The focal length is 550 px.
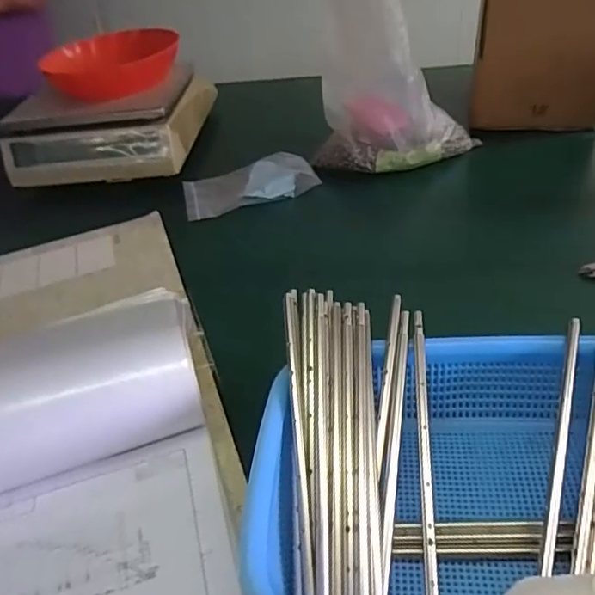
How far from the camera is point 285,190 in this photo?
73.8cm

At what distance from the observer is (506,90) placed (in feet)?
2.51

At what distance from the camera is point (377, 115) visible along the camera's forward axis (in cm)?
71.0

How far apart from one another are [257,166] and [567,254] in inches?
17.51

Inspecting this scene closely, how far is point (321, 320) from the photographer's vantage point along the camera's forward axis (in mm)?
401

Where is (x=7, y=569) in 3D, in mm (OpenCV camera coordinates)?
(-190, 178, 363)

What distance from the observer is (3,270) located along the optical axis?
0.66 meters

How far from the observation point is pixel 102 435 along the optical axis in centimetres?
41.6

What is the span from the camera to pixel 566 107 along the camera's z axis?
2.484 feet

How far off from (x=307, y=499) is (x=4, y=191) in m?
0.87

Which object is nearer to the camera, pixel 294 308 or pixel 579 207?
pixel 294 308

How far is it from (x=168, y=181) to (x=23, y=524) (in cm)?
52.3

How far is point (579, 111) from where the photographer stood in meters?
0.76

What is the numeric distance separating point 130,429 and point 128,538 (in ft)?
0.26

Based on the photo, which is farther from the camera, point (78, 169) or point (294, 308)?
point (78, 169)

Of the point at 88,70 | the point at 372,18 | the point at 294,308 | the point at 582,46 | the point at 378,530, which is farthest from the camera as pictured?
the point at 88,70

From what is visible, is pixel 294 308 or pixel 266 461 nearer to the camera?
pixel 266 461

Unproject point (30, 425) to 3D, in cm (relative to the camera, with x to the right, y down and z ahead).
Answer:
(-19.7, 9.4, 40.8)

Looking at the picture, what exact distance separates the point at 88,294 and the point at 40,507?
0.28 metres

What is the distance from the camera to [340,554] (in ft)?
1.06

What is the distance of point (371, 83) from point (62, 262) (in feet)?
1.44

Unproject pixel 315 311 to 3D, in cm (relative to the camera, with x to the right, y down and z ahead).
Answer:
(1.3, 1.0, 40.6)

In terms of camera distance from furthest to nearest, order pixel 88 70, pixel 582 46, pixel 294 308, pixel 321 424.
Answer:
pixel 88 70, pixel 582 46, pixel 294 308, pixel 321 424
